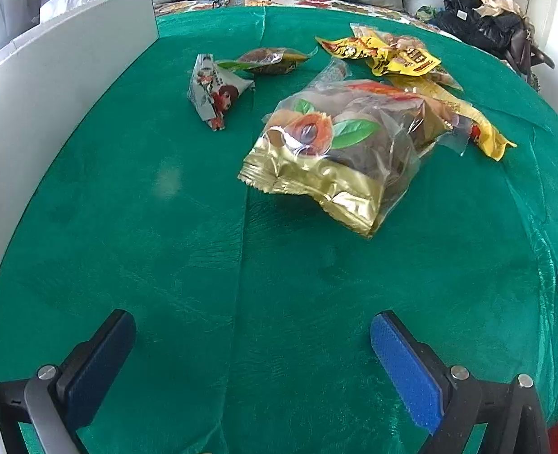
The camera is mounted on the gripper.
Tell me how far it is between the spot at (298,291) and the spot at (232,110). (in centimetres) Best guess: 14.8 cm.
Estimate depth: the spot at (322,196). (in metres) About 0.111 m.
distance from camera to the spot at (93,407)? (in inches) Looks like 2.3 in.
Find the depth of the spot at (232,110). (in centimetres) About 19.9 cm.
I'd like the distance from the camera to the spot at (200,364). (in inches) It's roughly 4.0 in from the lens.
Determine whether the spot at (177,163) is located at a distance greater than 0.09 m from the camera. Yes.
